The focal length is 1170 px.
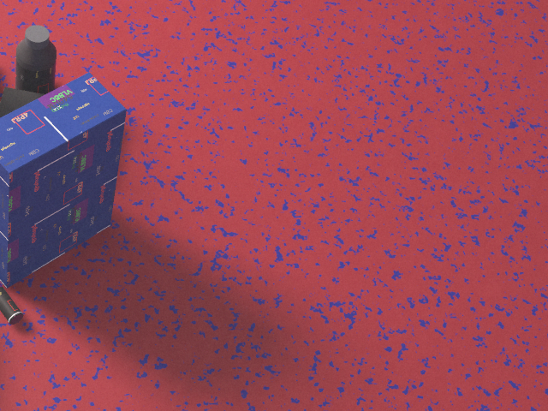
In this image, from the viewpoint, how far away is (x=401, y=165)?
1581 millimetres

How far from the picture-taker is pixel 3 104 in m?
1.477

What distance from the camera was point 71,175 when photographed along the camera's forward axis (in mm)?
1272

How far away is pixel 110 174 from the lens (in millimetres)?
1335

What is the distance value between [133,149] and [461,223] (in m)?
0.439

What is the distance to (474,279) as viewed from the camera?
1.491 m

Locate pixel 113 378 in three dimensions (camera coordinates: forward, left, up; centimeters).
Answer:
(130.9, 18.0, -19.4)

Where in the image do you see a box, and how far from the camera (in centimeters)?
[45,177], 123.6 centimeters

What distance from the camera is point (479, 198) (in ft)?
5.163

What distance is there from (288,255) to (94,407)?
12.58 inches

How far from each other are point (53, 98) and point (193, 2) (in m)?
0.495

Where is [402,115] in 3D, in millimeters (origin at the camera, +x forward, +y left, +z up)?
(1638, -179, 126)

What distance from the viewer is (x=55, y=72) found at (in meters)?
1.509

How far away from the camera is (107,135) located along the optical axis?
49.95 inches

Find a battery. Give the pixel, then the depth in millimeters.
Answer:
(1,298), 1321 millimeters

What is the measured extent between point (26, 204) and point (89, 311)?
0.172m
